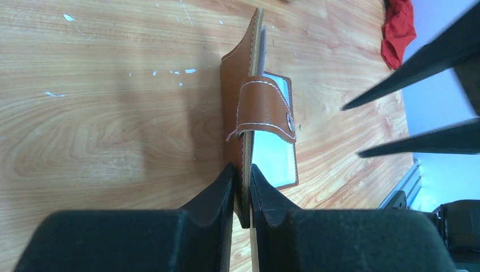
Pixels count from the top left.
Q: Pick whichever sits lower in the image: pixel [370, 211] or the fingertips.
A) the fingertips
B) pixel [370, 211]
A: B
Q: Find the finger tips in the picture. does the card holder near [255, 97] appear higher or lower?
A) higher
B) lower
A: A
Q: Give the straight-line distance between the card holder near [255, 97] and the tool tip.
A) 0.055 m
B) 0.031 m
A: A
